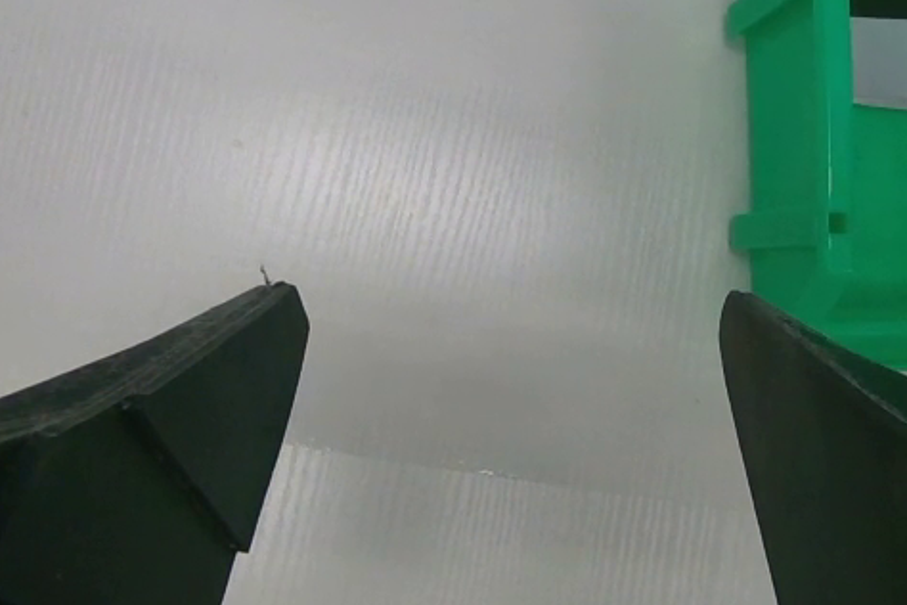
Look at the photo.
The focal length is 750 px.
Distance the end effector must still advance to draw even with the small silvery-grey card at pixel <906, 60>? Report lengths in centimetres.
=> 18.2
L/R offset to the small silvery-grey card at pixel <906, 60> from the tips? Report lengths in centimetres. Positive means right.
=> 16.7
